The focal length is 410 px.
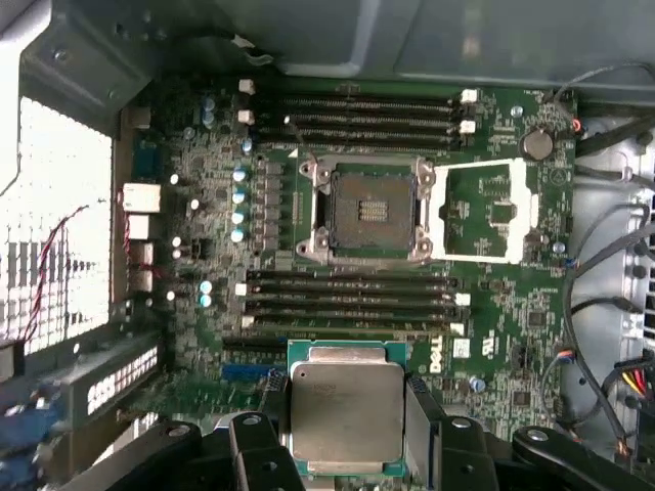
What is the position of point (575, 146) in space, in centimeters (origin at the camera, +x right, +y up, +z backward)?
(18.4, 7.8, -29.5)

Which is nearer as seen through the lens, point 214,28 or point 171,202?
point 214,28

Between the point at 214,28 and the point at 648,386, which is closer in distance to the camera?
the point at 214,28

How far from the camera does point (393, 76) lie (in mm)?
276

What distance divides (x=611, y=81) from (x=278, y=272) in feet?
0.853

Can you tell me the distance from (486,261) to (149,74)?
0.814 ft

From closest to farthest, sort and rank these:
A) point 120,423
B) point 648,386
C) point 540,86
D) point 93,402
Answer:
point 93,402
point 120,423
point 648,386
point 540,86

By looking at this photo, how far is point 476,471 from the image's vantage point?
0.275ft

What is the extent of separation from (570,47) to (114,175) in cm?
27.9

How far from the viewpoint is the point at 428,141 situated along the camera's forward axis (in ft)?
0.930

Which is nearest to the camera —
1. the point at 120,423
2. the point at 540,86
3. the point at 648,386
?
the point at 120,423

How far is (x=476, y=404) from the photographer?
0.954 ft

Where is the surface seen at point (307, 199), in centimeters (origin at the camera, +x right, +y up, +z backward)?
(-1.3, 3.7, -28.5)

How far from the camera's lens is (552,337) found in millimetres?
291

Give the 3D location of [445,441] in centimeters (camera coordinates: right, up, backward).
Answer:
(2.9, -4.6, -9.8)

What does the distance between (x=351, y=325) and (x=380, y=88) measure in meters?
0.168

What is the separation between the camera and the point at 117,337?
0.251 meters

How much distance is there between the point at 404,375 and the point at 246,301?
5.80 inches

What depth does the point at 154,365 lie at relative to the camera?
0.885 feet

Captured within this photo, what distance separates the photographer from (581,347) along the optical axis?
306 millimetres

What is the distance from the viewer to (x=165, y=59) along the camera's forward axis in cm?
25.5

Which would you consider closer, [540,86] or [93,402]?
[93,402]

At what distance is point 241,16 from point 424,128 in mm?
137
